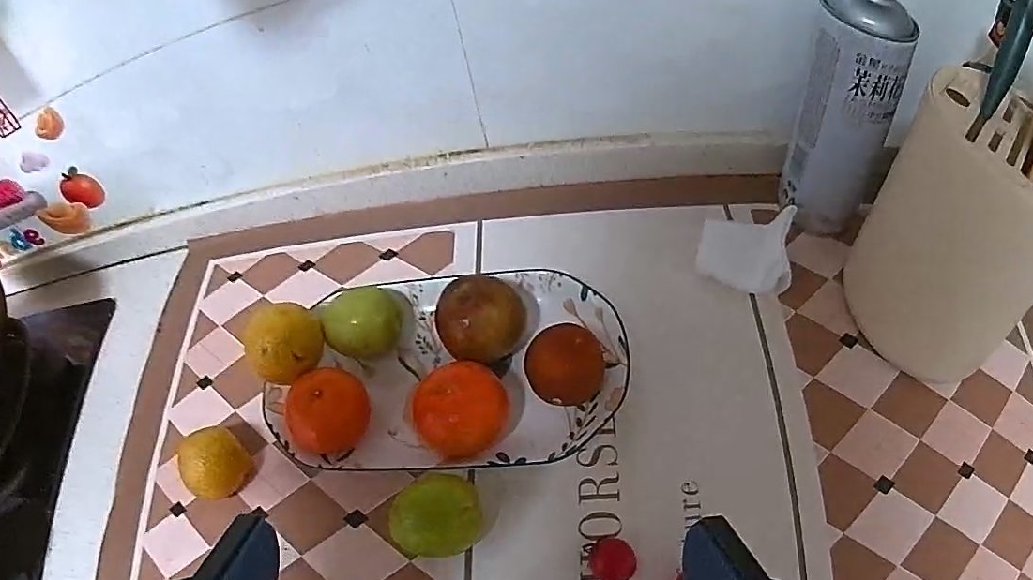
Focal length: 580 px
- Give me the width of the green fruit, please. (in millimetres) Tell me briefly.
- About 61mm, judging by the image.
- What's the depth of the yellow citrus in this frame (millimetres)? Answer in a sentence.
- The yellow citrus sits about 395mm away.
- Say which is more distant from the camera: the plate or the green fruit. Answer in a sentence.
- The plate is the farther one.
